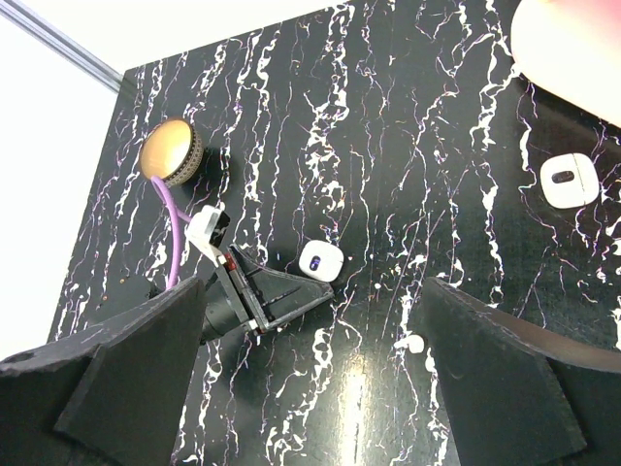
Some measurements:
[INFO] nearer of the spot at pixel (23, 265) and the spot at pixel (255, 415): spot at pixel (255, 415)
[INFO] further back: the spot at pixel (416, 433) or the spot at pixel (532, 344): spot at pixel (416, 433)
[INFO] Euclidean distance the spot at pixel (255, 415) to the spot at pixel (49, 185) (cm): 58.8
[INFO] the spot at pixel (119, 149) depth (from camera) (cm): 74.1
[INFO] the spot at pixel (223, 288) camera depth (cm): 41.3
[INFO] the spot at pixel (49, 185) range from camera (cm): 71.1
